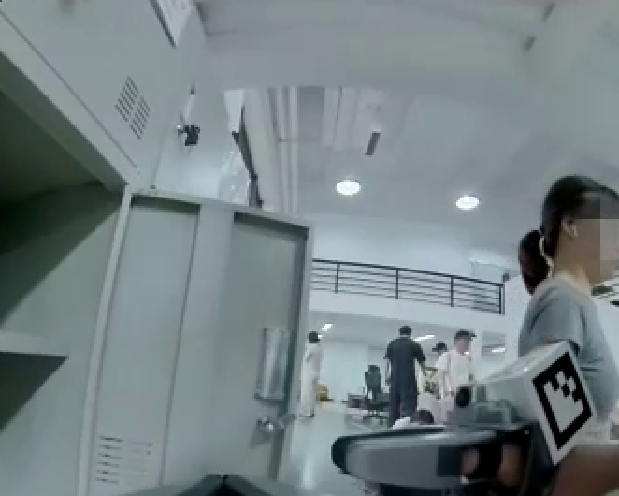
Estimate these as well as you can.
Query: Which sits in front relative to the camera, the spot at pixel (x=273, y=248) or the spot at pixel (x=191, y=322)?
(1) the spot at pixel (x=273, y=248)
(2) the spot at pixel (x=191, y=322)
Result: (2) the spot at pixel (x=191, y=322)
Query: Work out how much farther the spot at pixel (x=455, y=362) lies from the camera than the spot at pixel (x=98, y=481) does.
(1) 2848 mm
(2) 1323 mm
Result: (1) 2848 mm
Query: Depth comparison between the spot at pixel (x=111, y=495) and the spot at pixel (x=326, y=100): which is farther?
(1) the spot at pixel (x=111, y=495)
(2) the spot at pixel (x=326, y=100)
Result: (2) the spot at pixel (x=326, y=100)
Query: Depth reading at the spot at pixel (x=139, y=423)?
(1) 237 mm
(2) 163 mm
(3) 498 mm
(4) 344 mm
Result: (1) 237 mm
